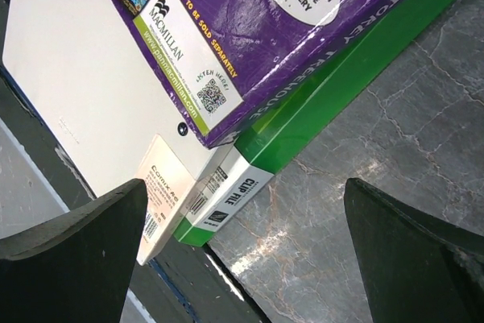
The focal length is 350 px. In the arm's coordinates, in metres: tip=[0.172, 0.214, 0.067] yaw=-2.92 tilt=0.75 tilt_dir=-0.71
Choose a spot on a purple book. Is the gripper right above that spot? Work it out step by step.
Purple book: at (246, 15)
Going straight down, the gripper lands at: (293, 149)
Gap right in the image ≈ -0.002 m
Gap up in the image ≈ 0.068 m
Image right, in the arm's axes = (cos(yaw), sin(yaw)) = (cos(-2.92), sin(-2.92)) = (-0.976, -0.220)
Image up, in the arm's axes = (-sin(yaw), cos(yaw)) = (0.220, -0.976)
Move = gap right × image right + gap up × image up = -0.002 × (-0.976, -0.220) + 0.068 × (0.220, -0.976) = (0.017, -0.066) m
New position = tip + move = (0.172, 0.214) + (0.017, -0.066) = (0.189, 0.148) m
Distance to move = √(0.017² + (-0.066)²) = 0.068 m
Lined up (within 0.02 m)? 0.068 ≥ 0.02, so no
